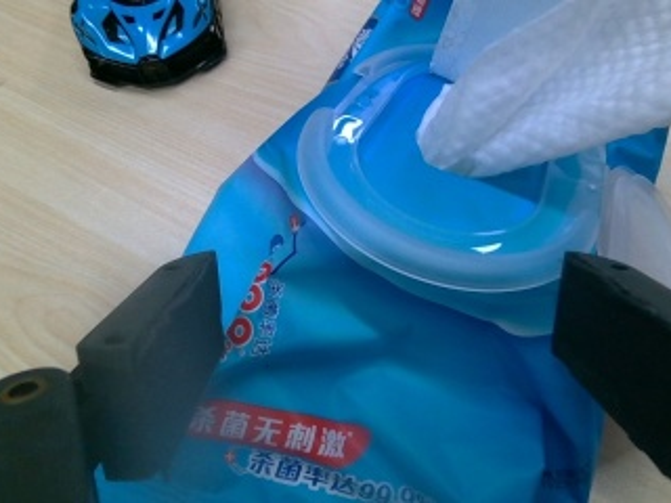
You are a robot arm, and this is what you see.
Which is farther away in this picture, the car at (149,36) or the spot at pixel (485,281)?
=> car at (149,36)
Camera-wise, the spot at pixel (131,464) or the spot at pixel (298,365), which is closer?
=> spot at pixel (131,464)
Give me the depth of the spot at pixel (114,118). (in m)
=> 0.214
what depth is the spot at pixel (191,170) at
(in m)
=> 0.198
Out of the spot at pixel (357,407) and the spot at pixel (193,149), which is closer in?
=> spot at pixel (357,407)
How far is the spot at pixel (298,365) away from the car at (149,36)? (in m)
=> 0.176
